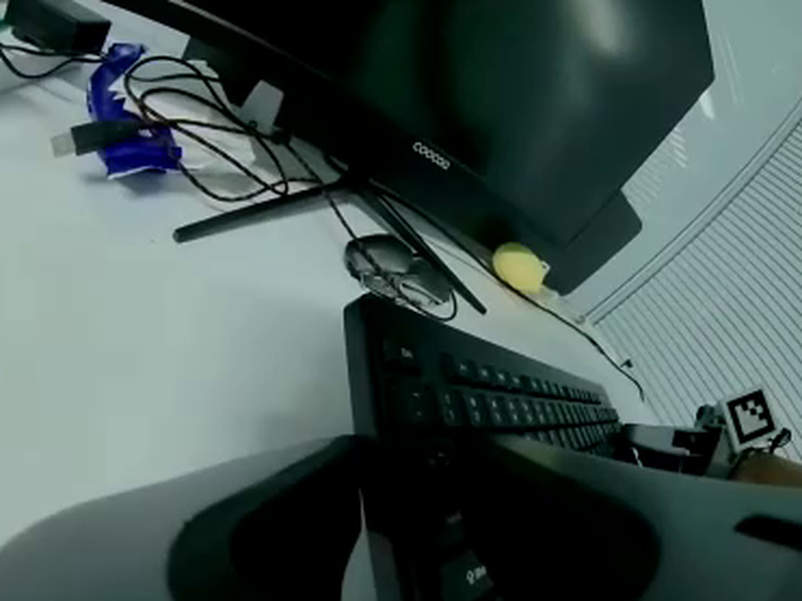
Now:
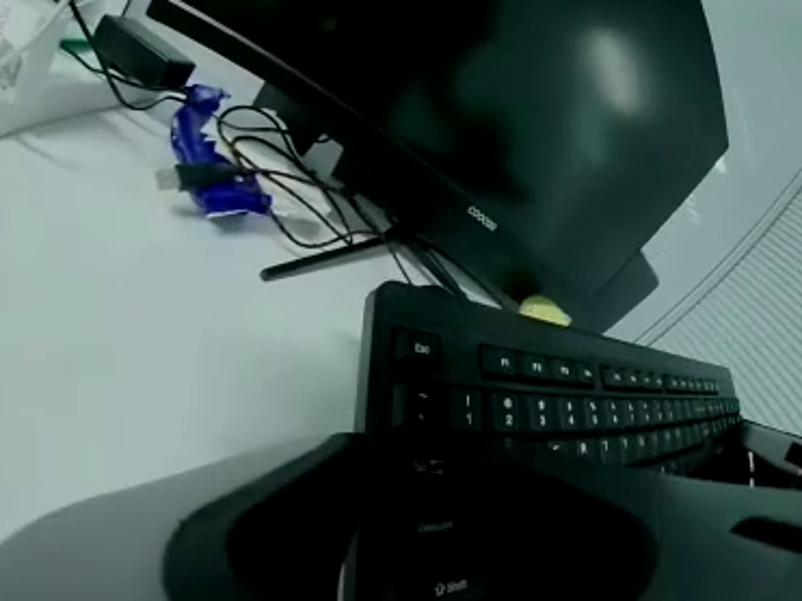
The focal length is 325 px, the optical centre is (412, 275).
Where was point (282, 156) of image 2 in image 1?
[204, 106]
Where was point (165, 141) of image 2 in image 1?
[83, 108]
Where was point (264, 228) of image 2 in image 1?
[180, 185]
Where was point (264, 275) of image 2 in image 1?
[178, 236]
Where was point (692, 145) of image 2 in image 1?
[676, 82]
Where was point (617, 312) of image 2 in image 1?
[597, 258]
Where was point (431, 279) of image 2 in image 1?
[387, 232]
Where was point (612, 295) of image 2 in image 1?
[590, 241]
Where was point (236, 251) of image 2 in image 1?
[151, 215]
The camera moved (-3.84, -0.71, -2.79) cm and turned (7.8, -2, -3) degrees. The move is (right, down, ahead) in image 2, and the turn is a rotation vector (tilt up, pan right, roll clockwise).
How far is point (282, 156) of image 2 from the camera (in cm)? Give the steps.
In image 1: (204, 106)
Lens distortion: too large to triangulate
Estimated depth ≈ 28.8 cm
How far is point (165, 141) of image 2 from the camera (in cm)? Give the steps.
In image 1: (83, 108)
Lens distortion: too large to triangulate
Estimated depth ≈ 23.7 cm
